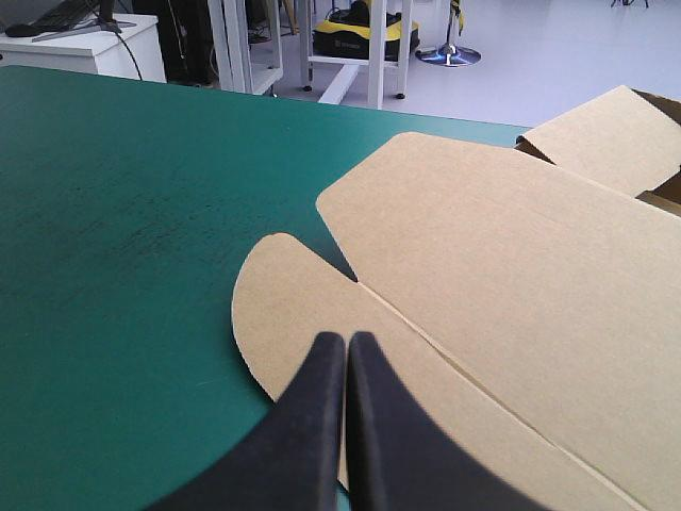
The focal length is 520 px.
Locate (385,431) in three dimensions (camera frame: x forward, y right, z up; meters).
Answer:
(0.079, 0.007, -0.030)

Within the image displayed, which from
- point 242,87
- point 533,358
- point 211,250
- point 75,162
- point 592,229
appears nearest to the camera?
point 533,358

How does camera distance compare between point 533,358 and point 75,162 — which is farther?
point 75,162

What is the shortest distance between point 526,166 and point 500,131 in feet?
0.963

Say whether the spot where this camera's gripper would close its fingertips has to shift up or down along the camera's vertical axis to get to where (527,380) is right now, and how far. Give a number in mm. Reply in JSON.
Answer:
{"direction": "down", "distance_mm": 58}

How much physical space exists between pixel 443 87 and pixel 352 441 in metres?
2.820

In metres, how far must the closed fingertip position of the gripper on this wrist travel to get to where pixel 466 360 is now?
0.232

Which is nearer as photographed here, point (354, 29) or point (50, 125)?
point (50, 125)

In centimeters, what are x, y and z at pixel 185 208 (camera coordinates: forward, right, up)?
(53.7, -15.7, 2.3)

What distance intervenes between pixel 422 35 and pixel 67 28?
2219 mm

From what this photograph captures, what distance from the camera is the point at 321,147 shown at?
2.161ft

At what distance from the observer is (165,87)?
821 mm

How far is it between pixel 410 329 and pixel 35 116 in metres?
0.627

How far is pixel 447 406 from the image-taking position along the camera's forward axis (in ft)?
1.047

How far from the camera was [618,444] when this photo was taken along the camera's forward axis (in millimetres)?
285

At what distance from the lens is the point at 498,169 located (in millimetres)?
434

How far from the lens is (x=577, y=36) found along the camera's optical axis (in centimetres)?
351.0

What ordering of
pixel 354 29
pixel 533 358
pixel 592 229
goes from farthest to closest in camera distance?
pixel 354 29 > pixel 592 229 > pixel 533 358

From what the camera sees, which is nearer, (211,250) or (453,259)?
(453,259)

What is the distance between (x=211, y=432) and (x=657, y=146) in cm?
44.9

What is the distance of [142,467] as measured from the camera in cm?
30.8

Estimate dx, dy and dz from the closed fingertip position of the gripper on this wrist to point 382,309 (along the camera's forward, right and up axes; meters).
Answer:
(0.250, 0.029, -0.024)

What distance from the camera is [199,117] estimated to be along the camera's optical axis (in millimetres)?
730

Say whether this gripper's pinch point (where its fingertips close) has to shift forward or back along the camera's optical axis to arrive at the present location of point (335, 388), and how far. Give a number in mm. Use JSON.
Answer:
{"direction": "back", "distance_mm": 30}

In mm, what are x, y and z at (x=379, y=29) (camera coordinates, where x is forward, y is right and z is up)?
(2026, 154, 773)

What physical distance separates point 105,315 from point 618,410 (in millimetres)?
356

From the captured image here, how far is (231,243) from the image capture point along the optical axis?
489 mm
